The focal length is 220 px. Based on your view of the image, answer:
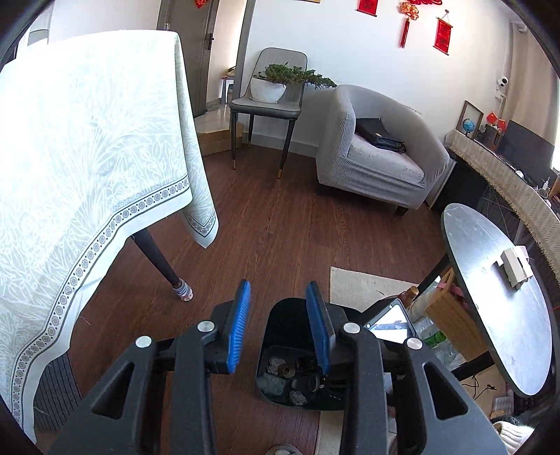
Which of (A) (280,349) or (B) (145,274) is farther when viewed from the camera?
(B) (145,274)

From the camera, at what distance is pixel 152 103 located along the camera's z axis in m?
0.21

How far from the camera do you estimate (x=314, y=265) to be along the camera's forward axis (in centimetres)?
86.6

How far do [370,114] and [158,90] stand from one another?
4.736 feet

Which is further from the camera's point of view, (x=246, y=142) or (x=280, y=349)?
(x=246, y=142)

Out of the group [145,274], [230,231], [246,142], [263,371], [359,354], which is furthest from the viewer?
[246,142]

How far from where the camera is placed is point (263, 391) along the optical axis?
47.1 centimetres

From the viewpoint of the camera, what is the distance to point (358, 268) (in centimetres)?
88.6

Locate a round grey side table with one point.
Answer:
(497, 301)

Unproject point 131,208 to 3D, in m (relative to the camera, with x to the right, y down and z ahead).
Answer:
(-0.205, -0.032, 0.250)

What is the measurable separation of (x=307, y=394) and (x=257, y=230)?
69.4 centimetres

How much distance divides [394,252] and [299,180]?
28.68 inches

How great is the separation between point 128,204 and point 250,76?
1.54 metres

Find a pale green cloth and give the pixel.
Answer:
(88, 147)

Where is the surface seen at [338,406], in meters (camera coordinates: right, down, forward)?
(0.119, 0.344, 0.308)

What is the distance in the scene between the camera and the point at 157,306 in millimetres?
617

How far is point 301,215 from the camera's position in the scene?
42.84 inches

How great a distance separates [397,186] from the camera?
1039 mm

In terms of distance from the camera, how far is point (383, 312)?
0.652ft
